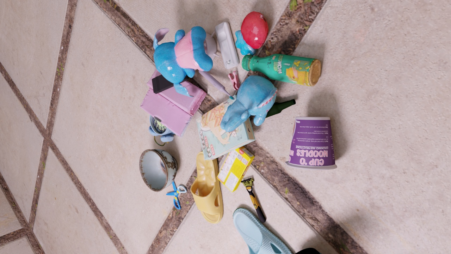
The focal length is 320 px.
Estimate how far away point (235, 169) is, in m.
1.016
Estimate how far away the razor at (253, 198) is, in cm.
100.7
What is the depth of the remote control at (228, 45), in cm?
95.8
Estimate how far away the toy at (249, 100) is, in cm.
86.1
